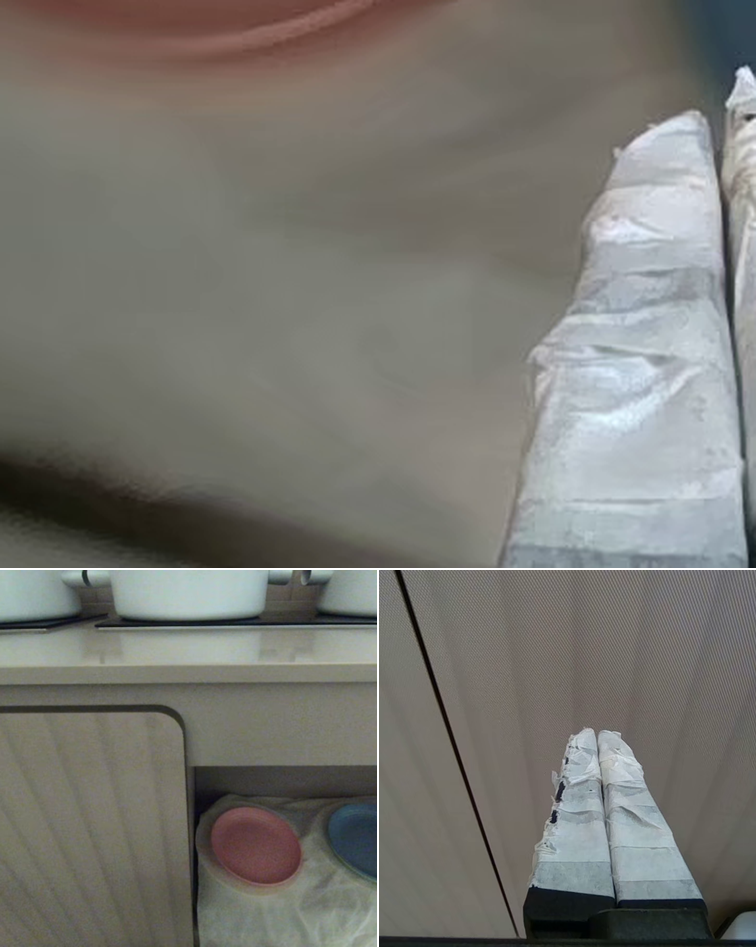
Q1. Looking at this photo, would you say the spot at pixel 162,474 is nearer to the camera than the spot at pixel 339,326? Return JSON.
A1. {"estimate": false}

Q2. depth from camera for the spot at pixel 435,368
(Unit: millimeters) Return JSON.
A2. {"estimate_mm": 362}

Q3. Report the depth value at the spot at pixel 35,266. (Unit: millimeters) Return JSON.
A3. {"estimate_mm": 392}

